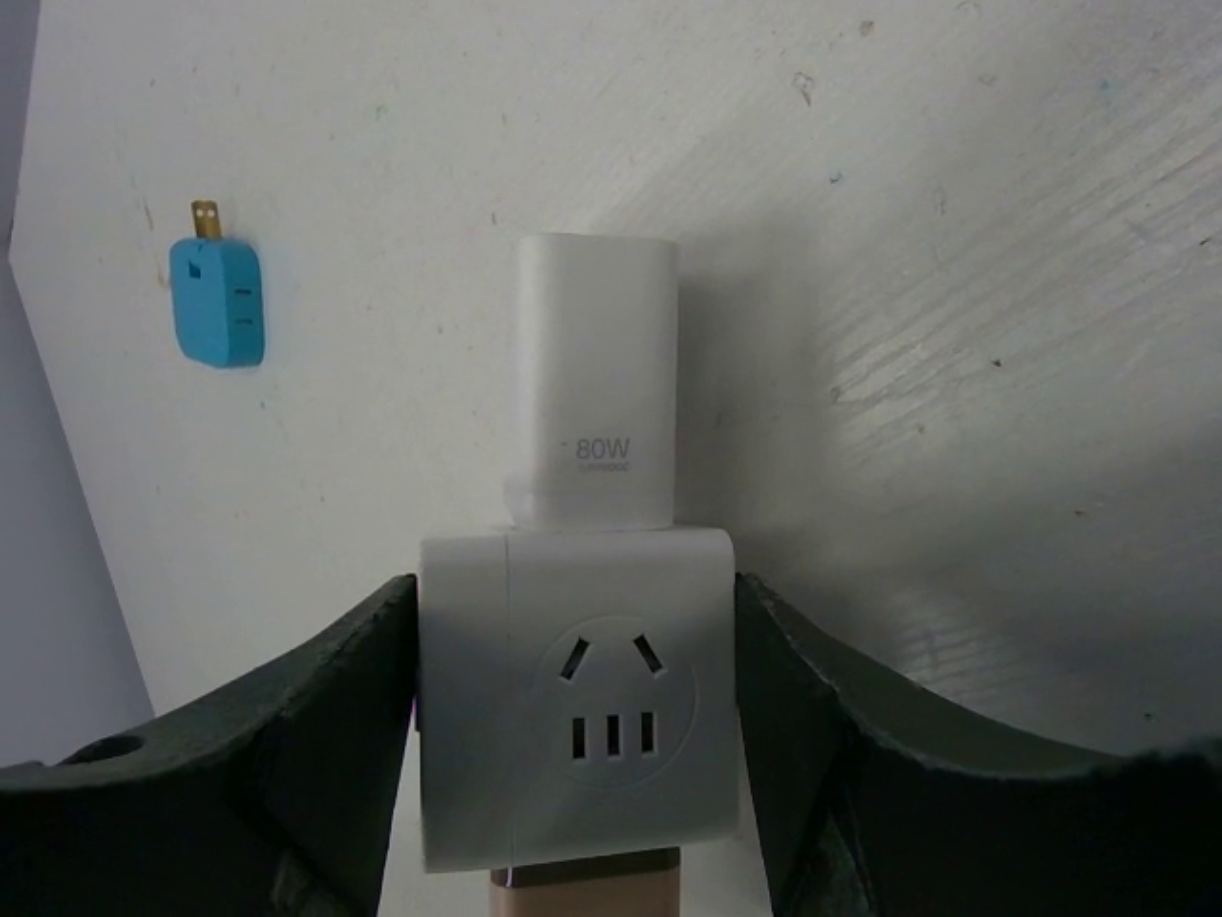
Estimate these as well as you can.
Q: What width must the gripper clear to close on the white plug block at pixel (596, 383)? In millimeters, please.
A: 31
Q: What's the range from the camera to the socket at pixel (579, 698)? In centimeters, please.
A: 12.9
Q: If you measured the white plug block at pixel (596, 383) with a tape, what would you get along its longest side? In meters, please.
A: 0.055
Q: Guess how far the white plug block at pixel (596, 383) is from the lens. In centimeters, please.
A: 13.9
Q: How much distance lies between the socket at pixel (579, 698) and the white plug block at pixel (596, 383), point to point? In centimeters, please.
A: 5.7
